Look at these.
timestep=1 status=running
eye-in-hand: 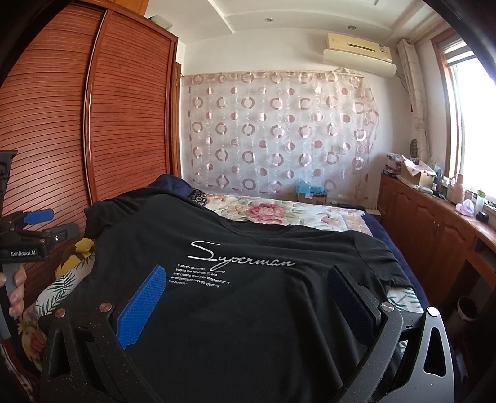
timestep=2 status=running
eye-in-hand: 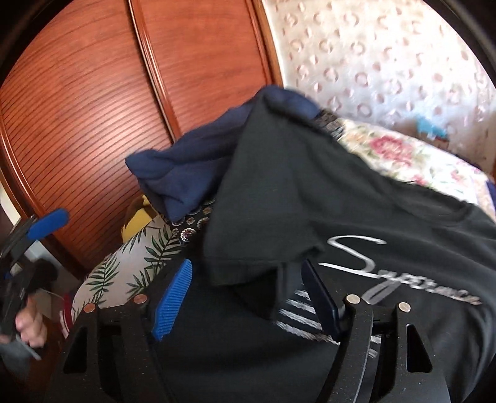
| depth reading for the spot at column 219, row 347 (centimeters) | 13 |
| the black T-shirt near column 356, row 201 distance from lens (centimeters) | 20 |
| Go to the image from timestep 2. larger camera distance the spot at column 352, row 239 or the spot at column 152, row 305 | spot at column 352, row 239 |
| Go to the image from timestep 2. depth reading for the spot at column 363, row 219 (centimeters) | 18 |
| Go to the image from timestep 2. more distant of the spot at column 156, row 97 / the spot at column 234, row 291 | spot at column 156, row 97 |
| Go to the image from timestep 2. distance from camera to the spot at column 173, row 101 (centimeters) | 64 |
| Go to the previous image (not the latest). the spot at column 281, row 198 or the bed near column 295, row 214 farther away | spot at column 281, row 198 |
